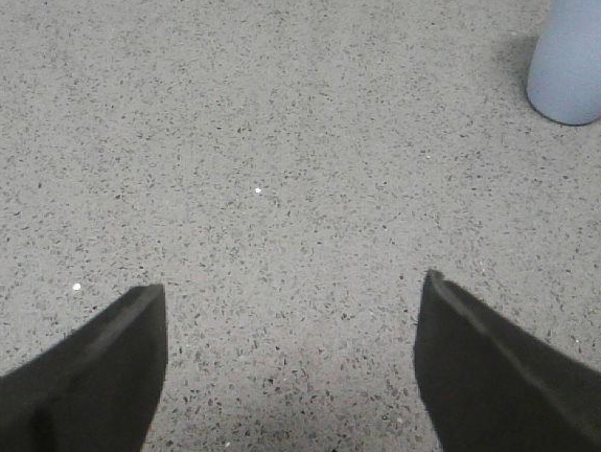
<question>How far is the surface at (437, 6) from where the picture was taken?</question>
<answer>Approx. 42.0 centimeters</answer>
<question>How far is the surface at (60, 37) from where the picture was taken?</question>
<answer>Approx. 38.2 centimeters</answer>
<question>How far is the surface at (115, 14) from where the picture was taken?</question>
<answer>Approx. 39.8 centimeters</answer>
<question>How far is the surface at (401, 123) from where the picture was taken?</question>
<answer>Approx. 35.1 centimeters</answer>
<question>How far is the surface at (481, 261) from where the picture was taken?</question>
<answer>Approx. 29.8 centimeters</answer>
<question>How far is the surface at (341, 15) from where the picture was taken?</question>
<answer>Approx. 41.0 centimeters</answer>
